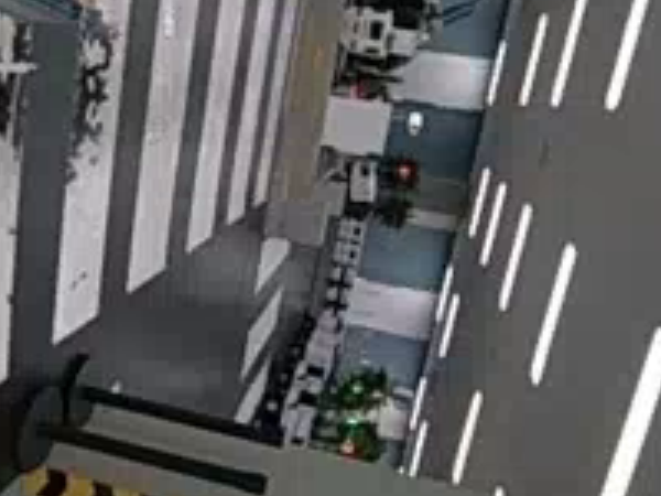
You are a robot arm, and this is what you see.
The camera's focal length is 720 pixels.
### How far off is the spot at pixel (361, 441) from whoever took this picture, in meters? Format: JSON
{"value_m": 10.61}

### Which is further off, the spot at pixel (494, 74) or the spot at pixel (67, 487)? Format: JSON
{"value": "spot at pixel (494, 74)"}

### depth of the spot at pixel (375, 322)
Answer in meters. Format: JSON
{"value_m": 16.18}

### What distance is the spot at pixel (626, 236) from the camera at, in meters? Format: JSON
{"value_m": 5.23}

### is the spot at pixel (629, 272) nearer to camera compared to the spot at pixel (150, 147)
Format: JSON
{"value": false}

